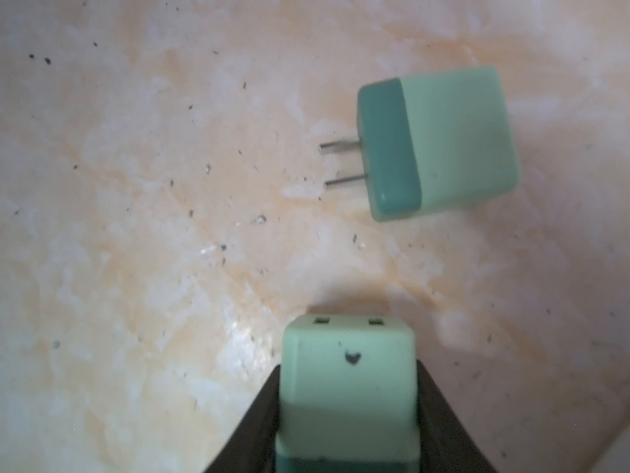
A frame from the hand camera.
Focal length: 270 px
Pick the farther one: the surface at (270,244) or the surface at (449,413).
the surface at (270,244)
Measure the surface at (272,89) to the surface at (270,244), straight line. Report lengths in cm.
6.3cm
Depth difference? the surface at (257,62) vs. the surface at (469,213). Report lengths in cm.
2.1cm
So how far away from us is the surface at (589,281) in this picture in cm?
8.9cm
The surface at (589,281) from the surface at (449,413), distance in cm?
7.6cm
